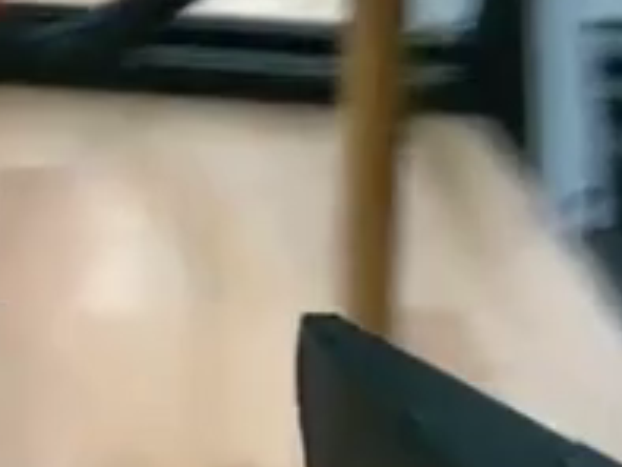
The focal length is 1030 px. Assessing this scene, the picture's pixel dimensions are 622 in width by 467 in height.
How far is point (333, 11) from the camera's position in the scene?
70.1 centimetres

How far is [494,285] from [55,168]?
0.690ft

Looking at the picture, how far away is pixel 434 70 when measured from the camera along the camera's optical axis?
2.064 feet

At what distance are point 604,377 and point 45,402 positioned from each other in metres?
0.228

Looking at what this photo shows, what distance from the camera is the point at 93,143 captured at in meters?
0.517

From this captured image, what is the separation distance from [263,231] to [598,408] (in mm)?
154

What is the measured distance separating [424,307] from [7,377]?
0.188 meters

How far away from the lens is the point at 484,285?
496mm

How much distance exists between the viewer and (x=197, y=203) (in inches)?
19.49

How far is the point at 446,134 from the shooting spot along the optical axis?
61.1 cm

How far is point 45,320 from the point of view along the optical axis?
1.311 ft

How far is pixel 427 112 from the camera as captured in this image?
0.627 m

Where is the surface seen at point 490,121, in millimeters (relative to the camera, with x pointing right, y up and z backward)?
(96, 65, -622)

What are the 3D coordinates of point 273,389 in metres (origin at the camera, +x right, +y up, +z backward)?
(-0.016, -0.059, -0.401)

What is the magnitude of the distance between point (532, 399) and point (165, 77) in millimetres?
262

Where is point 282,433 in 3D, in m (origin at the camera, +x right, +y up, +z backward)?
(-0.012, -0.072, -0.383)

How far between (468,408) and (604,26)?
0.667 metres

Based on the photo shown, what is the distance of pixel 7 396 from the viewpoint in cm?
36.2
